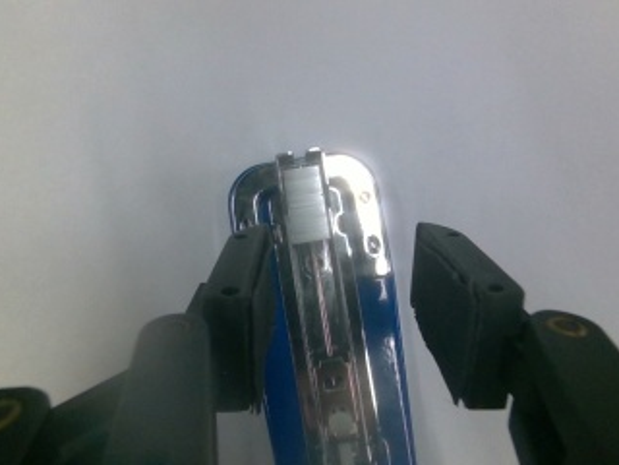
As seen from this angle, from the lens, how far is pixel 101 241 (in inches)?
6.53

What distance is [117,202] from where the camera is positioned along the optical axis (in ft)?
0.550

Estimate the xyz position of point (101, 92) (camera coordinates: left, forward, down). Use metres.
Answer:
(0.087, 0.173, -0.058)

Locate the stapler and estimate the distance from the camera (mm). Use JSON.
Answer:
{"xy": [331, 318], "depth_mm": 133}

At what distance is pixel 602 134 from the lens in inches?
6.70

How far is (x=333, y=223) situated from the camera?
0.479ft

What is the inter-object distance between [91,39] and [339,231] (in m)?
0.135

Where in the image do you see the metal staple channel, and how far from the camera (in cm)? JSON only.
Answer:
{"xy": [306, 208], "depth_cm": 13.4}

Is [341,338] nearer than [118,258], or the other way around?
[341,338]

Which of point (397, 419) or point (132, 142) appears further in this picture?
point (132, 142)

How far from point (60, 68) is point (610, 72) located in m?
0.229

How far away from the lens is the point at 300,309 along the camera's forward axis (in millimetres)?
134

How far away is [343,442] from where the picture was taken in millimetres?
128

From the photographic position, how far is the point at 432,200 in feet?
0.549

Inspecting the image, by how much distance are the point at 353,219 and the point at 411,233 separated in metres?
0.031

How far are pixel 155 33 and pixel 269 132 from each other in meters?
0.066

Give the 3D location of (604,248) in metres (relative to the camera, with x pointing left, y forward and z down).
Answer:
(-0.116, 0.165, 0.006)

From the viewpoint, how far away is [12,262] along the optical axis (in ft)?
0.542
